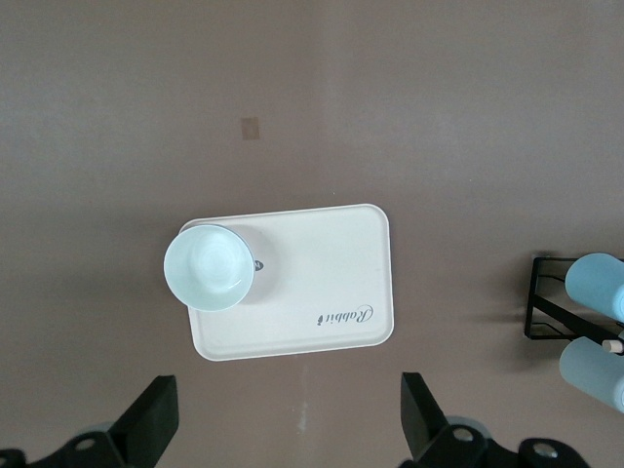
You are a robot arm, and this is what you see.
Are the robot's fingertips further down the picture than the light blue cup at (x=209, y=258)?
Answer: yes
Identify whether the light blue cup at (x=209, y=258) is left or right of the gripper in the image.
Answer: left
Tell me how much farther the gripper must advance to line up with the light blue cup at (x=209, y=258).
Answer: 38.1 cm
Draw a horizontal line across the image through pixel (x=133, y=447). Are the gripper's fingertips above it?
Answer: yes
